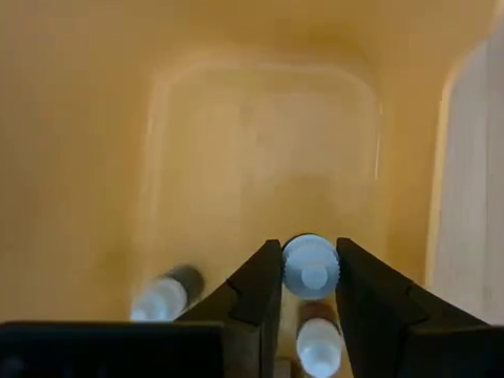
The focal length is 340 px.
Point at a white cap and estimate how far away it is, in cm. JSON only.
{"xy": [159, 306], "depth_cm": 13.2}
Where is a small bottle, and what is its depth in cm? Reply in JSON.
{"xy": [310, 252], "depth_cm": 8.9}
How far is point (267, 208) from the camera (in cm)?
16.6
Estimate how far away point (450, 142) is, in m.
0.163
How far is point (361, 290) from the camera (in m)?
0.075
